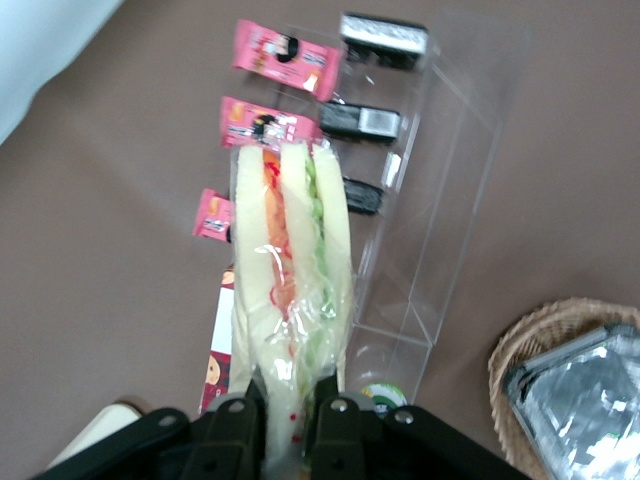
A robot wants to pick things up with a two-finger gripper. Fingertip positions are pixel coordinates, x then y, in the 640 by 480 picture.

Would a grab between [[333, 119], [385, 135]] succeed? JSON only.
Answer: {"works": false, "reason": "too_narrow"}

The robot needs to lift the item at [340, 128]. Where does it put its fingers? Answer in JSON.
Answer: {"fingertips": [[355, 154], [363, 99]]}

